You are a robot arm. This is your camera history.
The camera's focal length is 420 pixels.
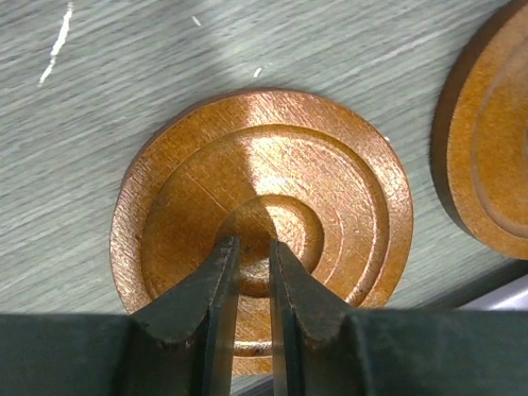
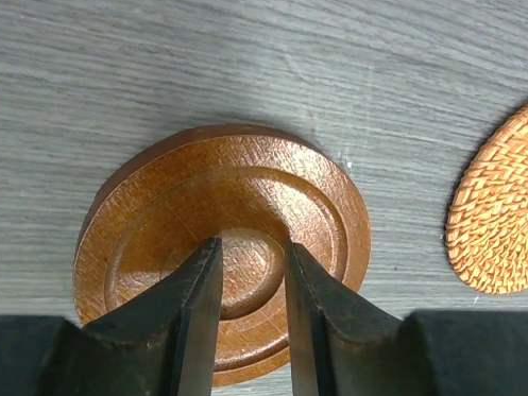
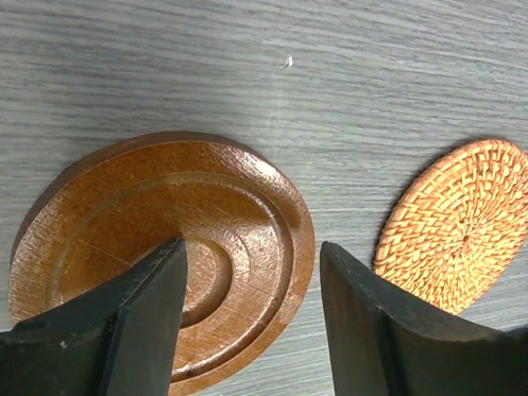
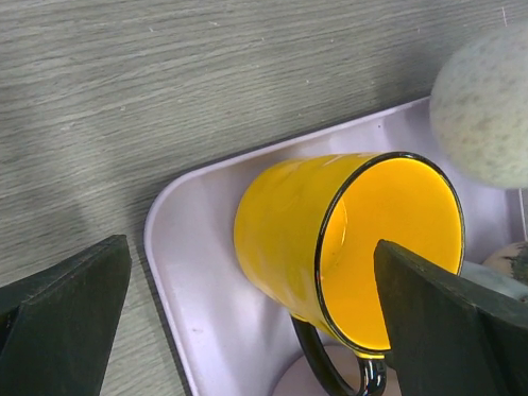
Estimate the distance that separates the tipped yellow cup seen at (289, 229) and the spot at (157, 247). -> 3.0 in or so.
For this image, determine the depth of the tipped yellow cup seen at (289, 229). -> Somewhere near 6.9 in.
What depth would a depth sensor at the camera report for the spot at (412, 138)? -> Close to 11.8 in.
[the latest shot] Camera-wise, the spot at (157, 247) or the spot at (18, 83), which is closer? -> It's the spot at (18, 83).
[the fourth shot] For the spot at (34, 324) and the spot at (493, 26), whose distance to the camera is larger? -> I think the spot at (493, 26).
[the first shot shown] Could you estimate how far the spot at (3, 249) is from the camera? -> About 5.4 in from the camera.
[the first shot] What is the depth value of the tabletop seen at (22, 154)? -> Looks like 5.1 in.
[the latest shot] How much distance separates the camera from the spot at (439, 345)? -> 3.9 in or so.
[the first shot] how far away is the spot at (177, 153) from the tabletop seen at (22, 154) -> I get 1.9 in.
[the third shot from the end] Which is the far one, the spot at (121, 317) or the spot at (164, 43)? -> It would be the spot at (164, 43).
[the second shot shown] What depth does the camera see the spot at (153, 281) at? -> 5.5 in, roughly.
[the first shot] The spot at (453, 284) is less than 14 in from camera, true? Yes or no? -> Yes.
